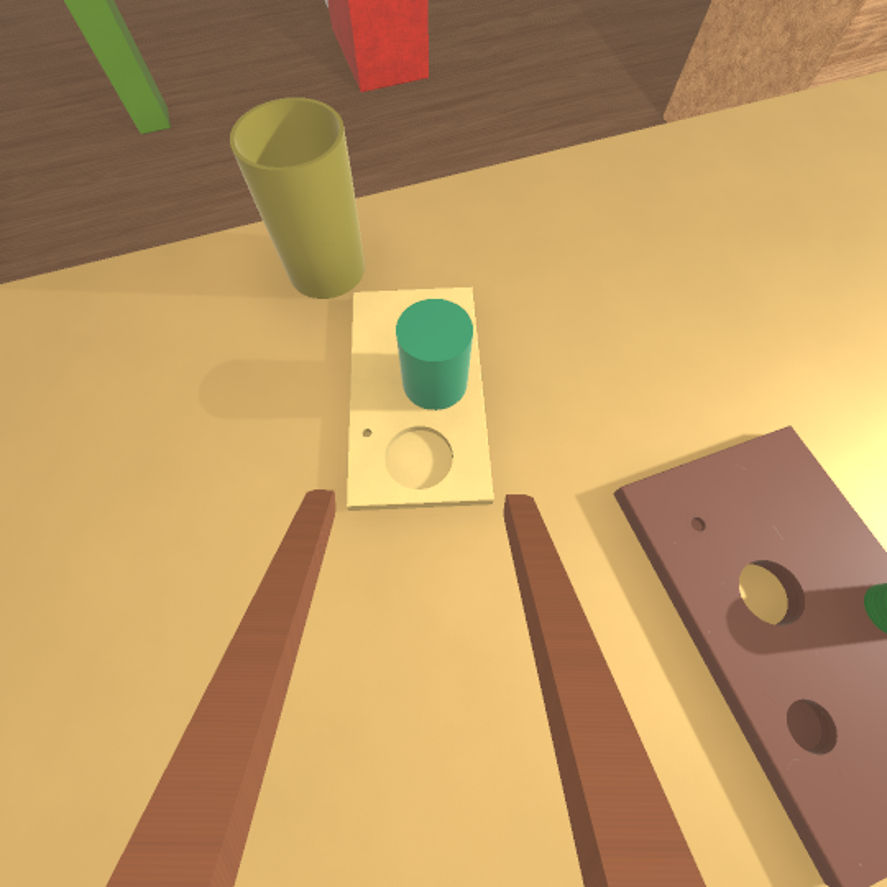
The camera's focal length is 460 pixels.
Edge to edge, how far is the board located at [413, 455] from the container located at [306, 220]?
1 cm
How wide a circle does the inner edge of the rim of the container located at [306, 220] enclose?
5 cm
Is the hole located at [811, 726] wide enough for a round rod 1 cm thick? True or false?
True
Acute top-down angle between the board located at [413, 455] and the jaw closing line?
87 deg
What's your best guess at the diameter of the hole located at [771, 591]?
3 cm
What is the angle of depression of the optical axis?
66 deg
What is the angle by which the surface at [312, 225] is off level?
88 deg
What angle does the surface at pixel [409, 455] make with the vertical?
90 deg
